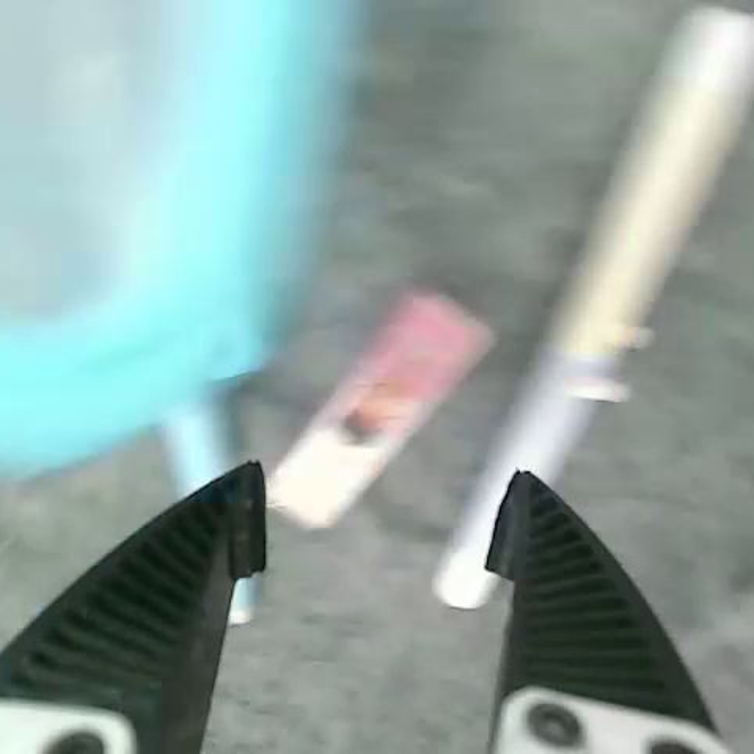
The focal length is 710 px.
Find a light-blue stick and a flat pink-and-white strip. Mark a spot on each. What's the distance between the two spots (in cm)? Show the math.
Light-blue stick: at (203, 457), depth ≈ 17.1 cm
Flat pink-and-white strip: at (384, 399), depth ≈ 15.5 cm
Offset in the image plane ≈ 4.5 cm
Depth offset = 17.1 − 15.5 = 1.6 cm
Distance = √(offset in the image plane² + depth offset²) = √(4.5² + 1.6²) = 4.8 cm
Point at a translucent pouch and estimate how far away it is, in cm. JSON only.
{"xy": [46, 236], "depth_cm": 15.4}
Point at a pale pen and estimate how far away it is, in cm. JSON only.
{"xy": [611, 299], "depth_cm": 15.8}
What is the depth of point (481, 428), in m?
0.168
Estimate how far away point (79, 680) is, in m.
0.080
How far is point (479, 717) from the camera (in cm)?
19.6
